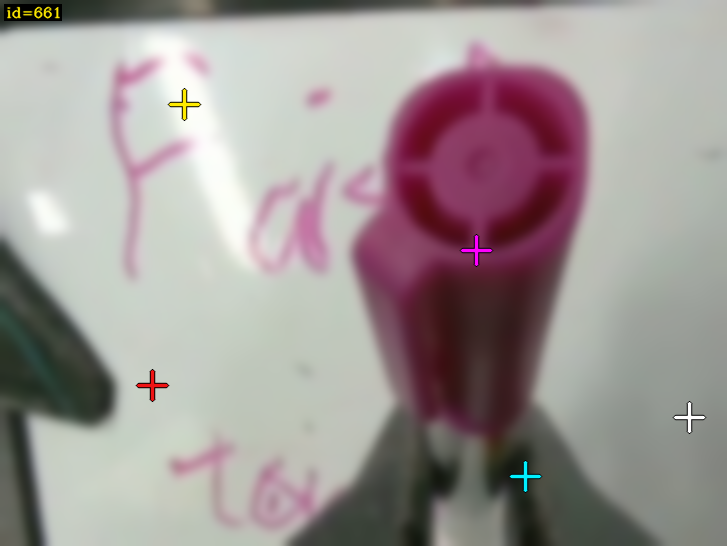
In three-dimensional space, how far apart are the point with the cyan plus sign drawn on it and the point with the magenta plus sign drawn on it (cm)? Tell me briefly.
Best guess: 5.6cm.
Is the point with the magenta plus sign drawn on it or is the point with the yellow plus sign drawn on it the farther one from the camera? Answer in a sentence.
My answer is the point with the yellow plus sign drawn on it.
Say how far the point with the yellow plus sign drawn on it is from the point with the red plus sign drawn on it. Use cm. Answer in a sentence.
The distance is about 6.9cm.
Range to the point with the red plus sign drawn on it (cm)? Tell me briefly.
Around 23.9cm.
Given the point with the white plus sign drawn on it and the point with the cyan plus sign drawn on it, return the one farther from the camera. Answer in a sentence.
The point with the white plus sign drawn on it lies farther out.
